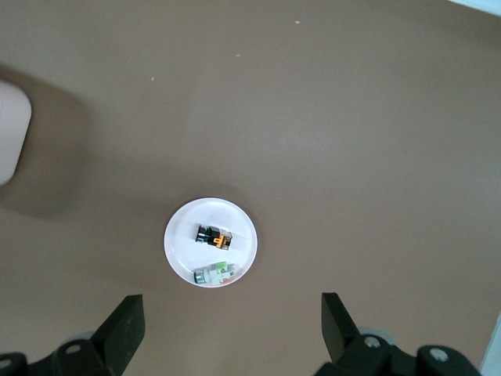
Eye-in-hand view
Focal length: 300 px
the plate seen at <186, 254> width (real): 18.4 cm
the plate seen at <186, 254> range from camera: 61.5 cm
